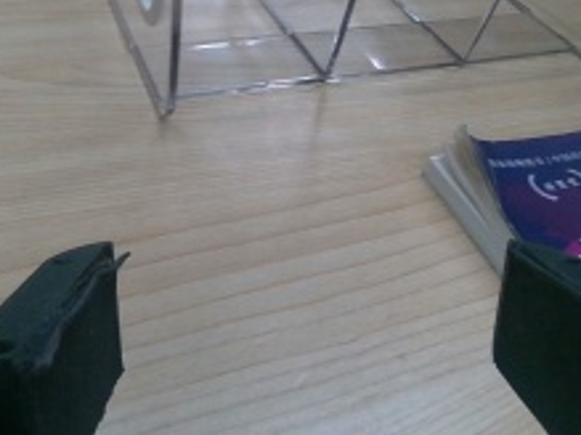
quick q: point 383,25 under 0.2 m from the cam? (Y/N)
N
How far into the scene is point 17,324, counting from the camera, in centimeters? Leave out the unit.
6.9
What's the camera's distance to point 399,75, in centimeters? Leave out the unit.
28.7
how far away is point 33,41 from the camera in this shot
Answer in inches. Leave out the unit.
10.0
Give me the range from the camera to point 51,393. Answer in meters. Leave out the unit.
0.067
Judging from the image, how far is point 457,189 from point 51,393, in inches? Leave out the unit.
7.2
